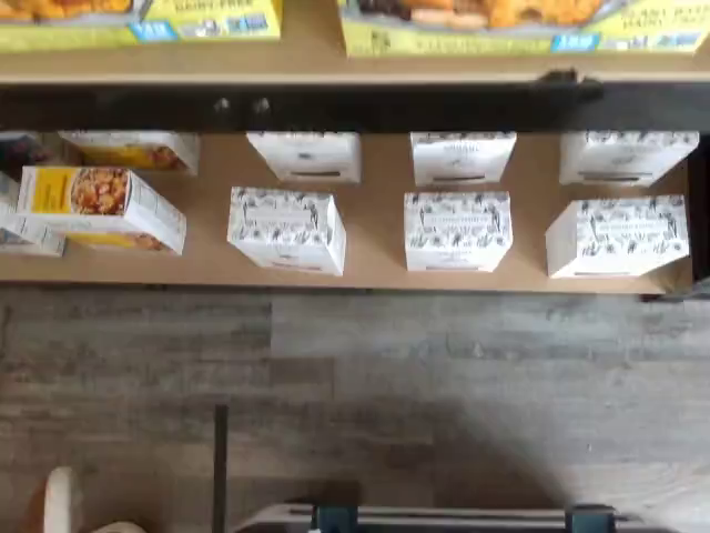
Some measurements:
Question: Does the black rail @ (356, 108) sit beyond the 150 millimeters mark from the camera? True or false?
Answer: True

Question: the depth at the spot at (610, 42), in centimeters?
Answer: 29.3

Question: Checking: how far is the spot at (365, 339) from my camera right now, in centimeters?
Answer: 100.7

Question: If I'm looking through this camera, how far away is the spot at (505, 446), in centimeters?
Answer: 96.3

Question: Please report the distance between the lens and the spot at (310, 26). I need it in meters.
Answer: 0.314

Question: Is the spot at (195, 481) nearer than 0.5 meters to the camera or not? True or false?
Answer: False

